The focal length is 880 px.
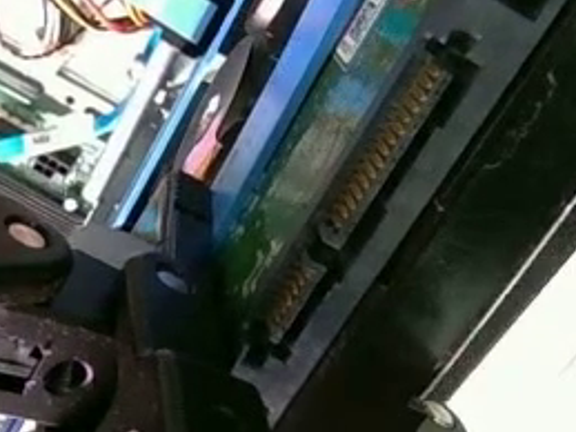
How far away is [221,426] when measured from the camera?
8.8 cm

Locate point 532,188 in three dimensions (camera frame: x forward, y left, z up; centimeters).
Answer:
(10.8, -2.9, 0.3)

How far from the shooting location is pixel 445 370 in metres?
0.119

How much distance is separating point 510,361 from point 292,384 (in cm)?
31.8

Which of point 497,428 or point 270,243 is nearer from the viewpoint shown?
point 270,243

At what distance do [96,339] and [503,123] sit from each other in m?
0.054

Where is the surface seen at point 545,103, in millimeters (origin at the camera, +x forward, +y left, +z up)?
(104, -29, 12)

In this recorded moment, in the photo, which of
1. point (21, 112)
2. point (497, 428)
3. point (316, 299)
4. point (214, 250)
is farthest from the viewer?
point (497, 428)

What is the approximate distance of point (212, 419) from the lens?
8.8cm

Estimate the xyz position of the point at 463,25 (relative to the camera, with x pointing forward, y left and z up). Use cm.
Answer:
(10.6, -2.0, 2.1)

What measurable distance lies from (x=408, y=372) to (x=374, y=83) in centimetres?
3.8

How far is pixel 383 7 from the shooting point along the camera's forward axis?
0.422 feet

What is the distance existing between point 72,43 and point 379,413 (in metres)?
0.265

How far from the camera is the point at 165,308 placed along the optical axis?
4.49 inches

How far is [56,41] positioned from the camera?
343mm

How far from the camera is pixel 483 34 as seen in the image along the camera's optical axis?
0.105 meters

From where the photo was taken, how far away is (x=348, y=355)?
11.7cm

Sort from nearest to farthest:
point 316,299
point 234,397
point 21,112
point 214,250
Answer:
1. point 234,397
2. point 316,299
3. point 214,250
4. point 21,112

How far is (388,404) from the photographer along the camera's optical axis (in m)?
0.120

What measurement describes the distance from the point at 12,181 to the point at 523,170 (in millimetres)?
288

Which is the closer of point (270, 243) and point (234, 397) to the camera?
point (234, 397)

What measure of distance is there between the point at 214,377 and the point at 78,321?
0.021 meters

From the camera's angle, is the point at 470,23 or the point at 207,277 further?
the point at 207,277
